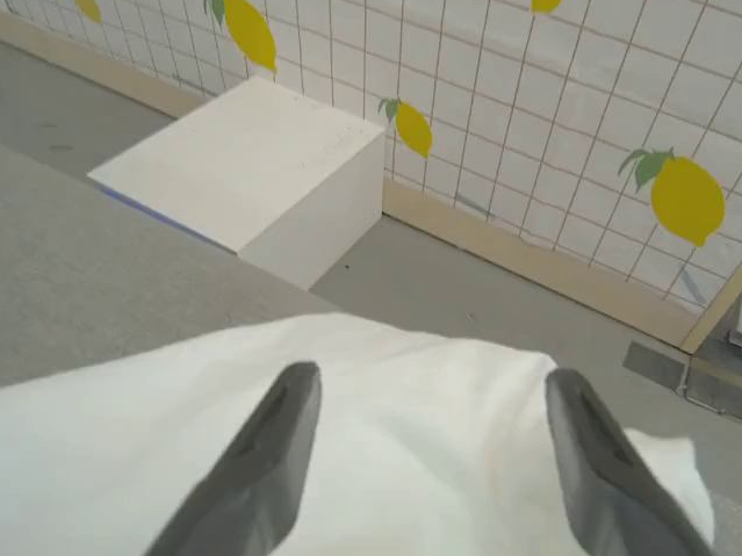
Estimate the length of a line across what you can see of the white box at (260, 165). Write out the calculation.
Physical size ≈ 29.2 cm
Opposite edges: (173, 121), (373, 224)
Size in the image = √((373 - 173)² + (224 - 121)²) = 225 px
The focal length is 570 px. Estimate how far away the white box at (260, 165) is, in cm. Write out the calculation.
Depth = focal length · physical size / size in the image = 570 · 29.2 / 225 = 74.0 cm
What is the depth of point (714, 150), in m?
0.55
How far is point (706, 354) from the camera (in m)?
0.73
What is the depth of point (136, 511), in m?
0.17
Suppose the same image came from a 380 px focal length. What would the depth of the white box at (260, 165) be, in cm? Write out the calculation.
Depth = focal length · physical size / size in the image = 380 · 29.2 / 225 = 49.3 cm
